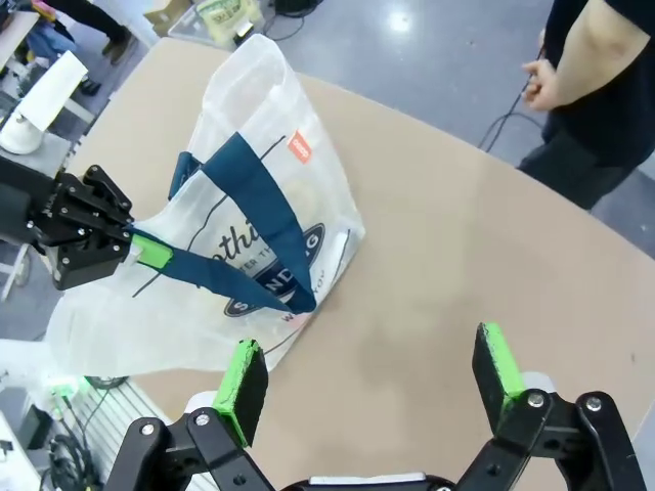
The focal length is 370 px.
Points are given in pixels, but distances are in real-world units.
Between the point at x=28, y=252 and the point at x=281, y=385, the distance is 2541 millimeters.
Between the point at x=517, y=94 and the point at x=362, y=64, the distance is 748 millimeters.
Between the point at x=275, y=421 and the point at x=373, y=408, the distance is 139 millimeters.
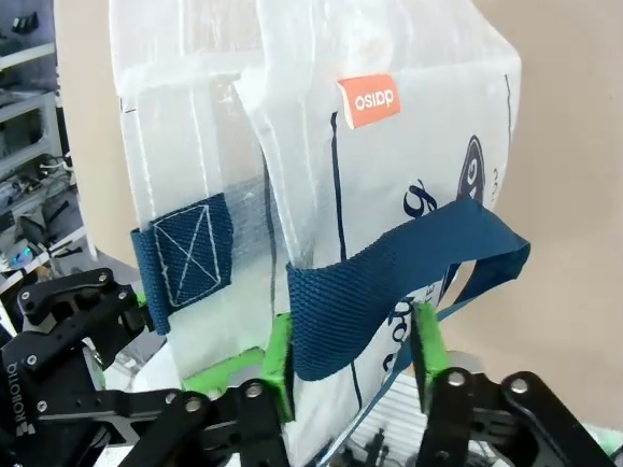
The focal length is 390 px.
Between the point at x=514, y=328 and the point at x=457, y=452, the distance is 365 millimeters.
Between the point at x=528, y=157 and the point at x=525, y=156, the distance is 3 millimeters.
Between the point at x=538, y=54 and the point at x=489, y=401, the distance is 304 millimeters.
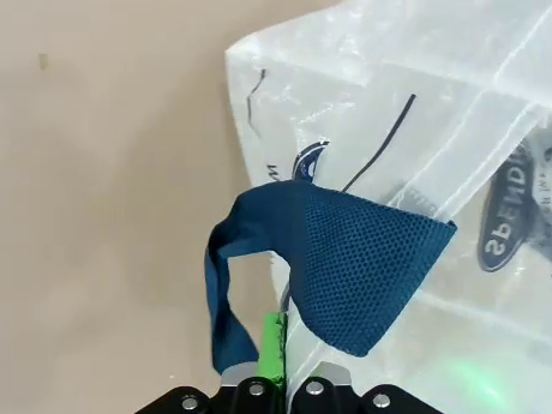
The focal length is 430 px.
Between the point at x=65, y=135 and the point at x=112, y=55, the distance is 73 millimeters.
Between the point at x=107, y=264 and the point at x=51, y=36, the distance is 195 millimeters.
Between the point at x=173, y=384 and the point at x=17, y=214, the distance is 216 millimeters.
